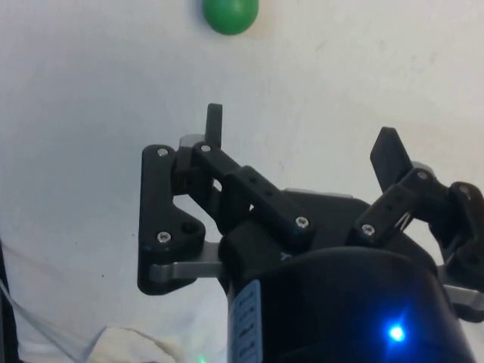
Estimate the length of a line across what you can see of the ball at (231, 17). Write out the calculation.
Physical size ~ 4.0 cm
Edge pixels: (203, 17), (255, 17)
Apparent size = 255 - 203 = 52 px
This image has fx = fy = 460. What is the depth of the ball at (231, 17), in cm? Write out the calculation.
Distance = focal length * physical size / apparent size = 460 * 4.0 / 52 = 35.4 cm
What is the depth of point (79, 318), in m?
0.639
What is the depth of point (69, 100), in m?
0.437
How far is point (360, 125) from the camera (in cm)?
44.6
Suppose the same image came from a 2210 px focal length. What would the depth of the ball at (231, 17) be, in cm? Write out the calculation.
Distance = focal length * physical size / apparent size = 2210 * 4.0 / 52 = 170.0 cm
